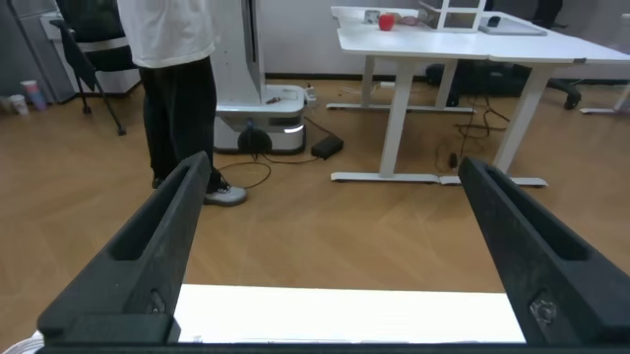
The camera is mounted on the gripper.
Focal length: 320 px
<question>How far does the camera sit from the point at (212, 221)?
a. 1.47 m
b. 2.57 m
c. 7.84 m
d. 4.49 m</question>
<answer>a</answer>
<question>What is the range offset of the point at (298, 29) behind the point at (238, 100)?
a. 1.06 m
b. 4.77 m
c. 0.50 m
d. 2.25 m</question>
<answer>a</answer>
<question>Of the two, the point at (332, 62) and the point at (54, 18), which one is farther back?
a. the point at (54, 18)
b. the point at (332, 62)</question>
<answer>b</answer>
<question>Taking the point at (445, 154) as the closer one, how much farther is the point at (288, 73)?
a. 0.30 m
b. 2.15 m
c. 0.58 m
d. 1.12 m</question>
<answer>d</answer>
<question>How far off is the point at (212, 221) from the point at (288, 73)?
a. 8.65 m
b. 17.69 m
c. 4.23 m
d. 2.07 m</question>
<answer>d</answer>
